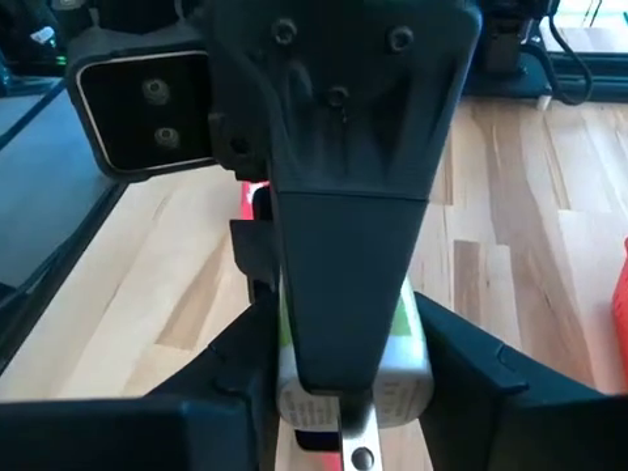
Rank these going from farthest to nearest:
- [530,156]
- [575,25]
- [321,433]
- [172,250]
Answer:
1. [575,25]
2. [530,156]
3. [172,250]
4. [321,433]

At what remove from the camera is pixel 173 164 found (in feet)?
0.475

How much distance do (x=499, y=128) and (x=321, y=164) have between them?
43.7cm

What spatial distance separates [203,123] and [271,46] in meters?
0.081

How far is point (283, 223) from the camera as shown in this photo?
7.2 centimetres

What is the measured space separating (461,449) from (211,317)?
0.271 m

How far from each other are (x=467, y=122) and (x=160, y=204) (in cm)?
33.2

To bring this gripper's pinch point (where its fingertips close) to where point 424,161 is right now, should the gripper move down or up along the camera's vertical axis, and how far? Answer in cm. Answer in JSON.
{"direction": "up", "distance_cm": 3.0}

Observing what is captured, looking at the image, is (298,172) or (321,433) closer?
(298,172)

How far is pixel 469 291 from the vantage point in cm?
32.4

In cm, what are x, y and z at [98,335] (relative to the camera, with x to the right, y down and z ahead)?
(-16.4, 7.6, 31.8)

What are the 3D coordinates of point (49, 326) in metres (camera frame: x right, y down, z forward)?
(-0.207, 0.071, 0.326)

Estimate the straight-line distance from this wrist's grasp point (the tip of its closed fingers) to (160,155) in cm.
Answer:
8.3

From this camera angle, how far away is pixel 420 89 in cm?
6.7

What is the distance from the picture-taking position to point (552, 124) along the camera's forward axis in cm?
44.6

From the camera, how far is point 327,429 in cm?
8.6

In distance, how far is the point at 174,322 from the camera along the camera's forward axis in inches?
12.67

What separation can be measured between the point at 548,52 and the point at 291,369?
550 mm

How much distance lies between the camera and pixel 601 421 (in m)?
0.043

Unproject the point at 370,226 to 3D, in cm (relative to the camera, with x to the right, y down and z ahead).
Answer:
(1.0, -0.1, 7.2)

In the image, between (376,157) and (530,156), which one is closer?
(376,157)

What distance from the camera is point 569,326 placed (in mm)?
300

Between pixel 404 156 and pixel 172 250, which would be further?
pixel 172 250

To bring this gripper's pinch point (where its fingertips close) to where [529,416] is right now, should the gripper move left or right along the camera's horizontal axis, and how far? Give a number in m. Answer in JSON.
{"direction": "right", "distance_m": 0.019}

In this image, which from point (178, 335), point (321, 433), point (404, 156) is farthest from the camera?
point (178, 335)

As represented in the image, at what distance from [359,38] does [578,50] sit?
585 millimetres

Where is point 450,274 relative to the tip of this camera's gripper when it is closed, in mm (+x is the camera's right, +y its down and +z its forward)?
(98, 12, 226)
